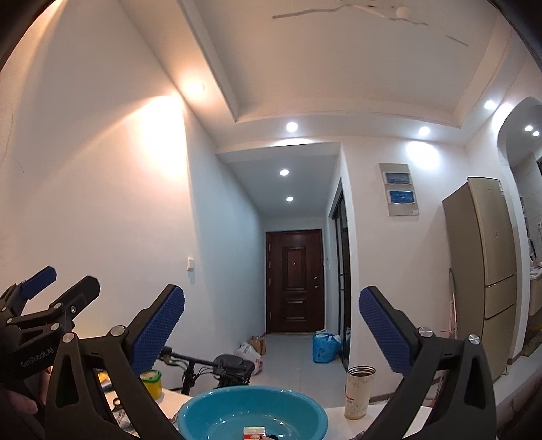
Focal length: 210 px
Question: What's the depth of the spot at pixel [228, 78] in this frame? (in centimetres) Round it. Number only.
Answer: 134

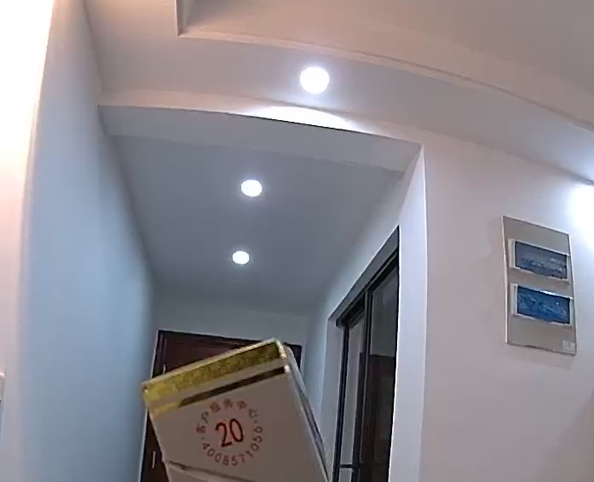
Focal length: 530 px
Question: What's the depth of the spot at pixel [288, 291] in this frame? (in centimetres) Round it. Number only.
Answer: 390

